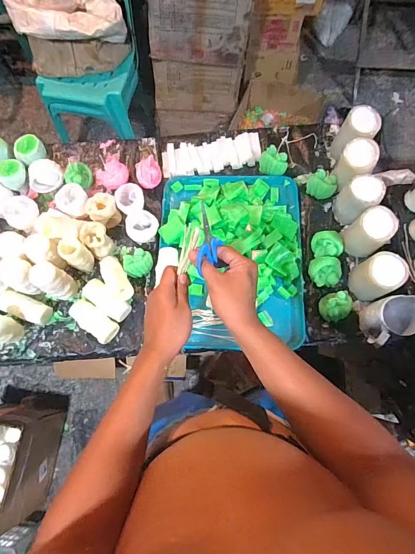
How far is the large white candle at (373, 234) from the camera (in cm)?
75.0
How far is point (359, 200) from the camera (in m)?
0.74
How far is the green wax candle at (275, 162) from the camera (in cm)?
84.1
